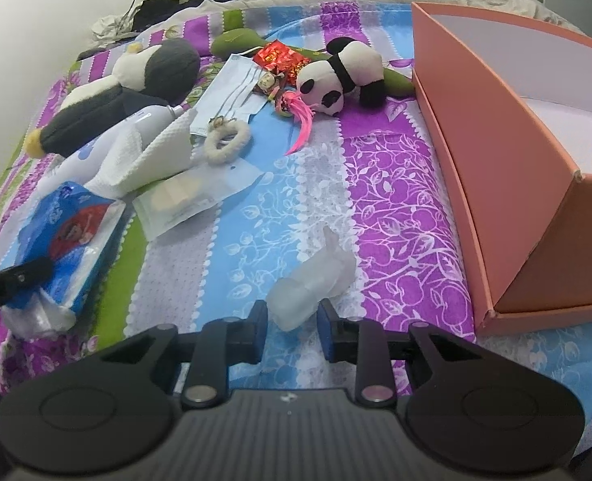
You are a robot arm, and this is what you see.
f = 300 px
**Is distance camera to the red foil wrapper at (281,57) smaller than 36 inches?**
yes

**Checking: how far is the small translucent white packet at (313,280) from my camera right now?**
about 6.0 inches

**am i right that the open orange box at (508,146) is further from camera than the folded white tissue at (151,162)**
no

